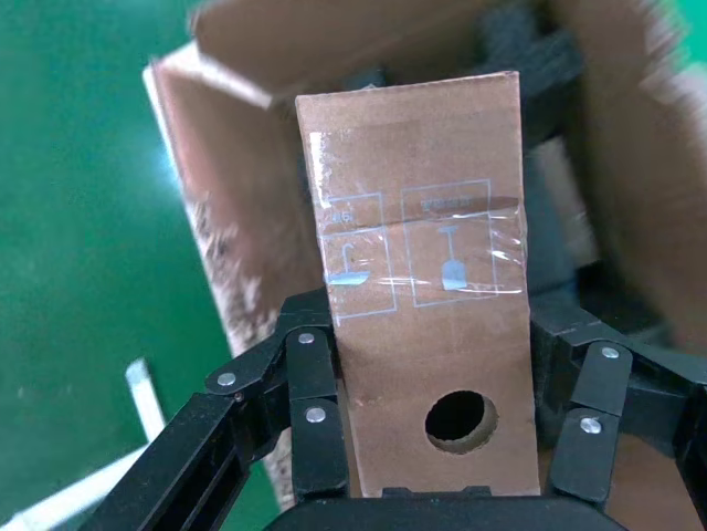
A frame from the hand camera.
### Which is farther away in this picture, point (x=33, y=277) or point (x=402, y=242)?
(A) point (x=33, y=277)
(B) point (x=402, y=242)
A

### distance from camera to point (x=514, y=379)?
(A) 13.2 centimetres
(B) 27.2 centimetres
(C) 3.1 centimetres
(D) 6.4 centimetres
A

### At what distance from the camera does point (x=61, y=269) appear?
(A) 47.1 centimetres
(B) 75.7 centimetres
A

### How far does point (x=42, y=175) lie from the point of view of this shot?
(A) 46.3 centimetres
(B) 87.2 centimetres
A

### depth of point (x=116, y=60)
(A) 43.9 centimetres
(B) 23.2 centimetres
A

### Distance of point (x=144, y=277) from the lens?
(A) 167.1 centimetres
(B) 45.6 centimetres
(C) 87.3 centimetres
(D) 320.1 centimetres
B

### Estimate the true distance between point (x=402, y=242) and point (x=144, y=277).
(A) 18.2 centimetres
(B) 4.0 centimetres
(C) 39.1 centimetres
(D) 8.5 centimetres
C

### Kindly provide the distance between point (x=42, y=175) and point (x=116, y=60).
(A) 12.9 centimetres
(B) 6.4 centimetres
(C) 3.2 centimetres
A

